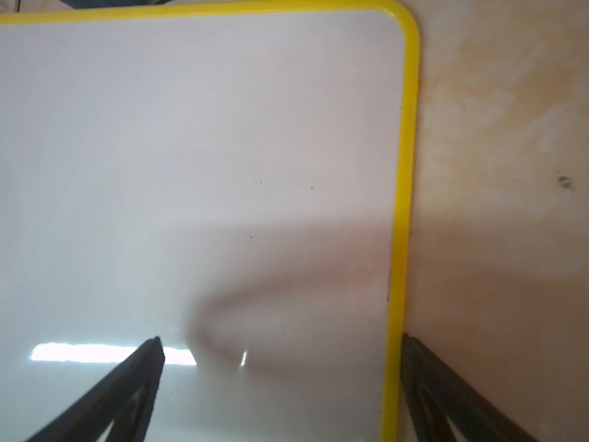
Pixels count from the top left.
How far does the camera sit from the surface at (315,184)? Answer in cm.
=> That's 11 centimetres.
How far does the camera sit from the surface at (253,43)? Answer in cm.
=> That's 11 centimetres.
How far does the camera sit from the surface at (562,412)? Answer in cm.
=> That's 9 centimetres.
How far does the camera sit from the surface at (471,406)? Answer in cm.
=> That's 6 centimetres.
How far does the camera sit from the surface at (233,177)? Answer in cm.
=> That's 11 centimetres.
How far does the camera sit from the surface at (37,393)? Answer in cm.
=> That's 11 centimetres.
